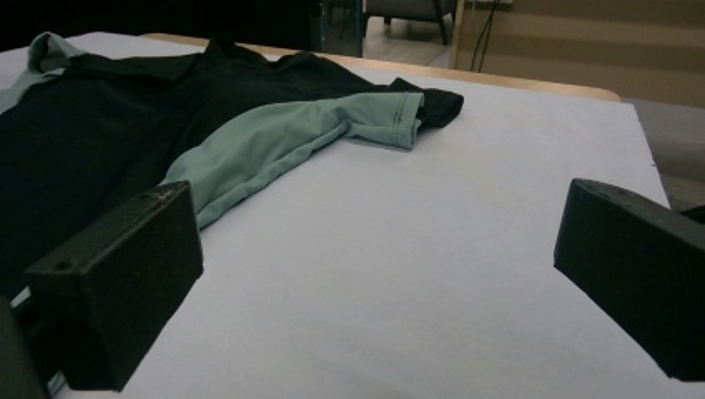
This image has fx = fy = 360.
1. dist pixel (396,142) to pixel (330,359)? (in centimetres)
About 18.0 centimetres
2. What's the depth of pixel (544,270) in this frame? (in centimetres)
About 18.2 centimetres
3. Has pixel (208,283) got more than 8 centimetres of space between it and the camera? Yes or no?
Yes
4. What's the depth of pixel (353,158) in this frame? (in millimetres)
About 275 millimetres
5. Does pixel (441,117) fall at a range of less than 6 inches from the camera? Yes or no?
No
